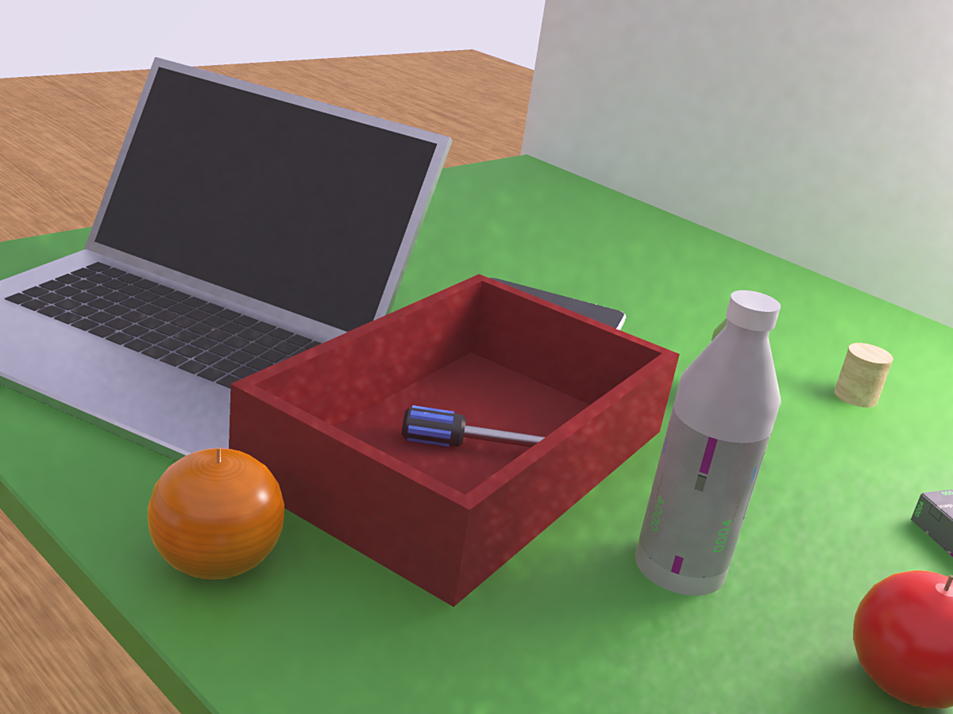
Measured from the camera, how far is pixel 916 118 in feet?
3.79

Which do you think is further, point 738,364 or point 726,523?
point 726,523

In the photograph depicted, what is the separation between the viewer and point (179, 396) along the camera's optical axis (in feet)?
2.64

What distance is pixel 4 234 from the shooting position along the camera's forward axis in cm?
326.3

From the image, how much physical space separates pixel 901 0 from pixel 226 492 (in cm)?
92.8

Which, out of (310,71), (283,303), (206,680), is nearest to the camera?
(206,680)

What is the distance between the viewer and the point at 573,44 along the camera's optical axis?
4.775 feet

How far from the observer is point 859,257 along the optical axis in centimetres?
123.8

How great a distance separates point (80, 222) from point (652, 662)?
3191mm

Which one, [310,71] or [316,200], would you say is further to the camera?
[310,71]

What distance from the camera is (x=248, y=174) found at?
97.5 cm

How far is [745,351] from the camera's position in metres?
0.63

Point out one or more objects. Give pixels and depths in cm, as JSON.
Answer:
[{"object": "bottle", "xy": [712, 453], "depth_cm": 64.5}, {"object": "screwdriver", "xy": [453, 429], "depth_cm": 79.6}]

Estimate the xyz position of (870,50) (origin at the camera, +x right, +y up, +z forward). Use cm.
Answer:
(44.1, 34.4, 117.1)

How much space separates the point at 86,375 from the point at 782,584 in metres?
0.54

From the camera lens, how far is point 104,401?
785 millimetres

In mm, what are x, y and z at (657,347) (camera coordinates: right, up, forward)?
(147, 7, 852)

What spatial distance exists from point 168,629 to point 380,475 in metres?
0.15
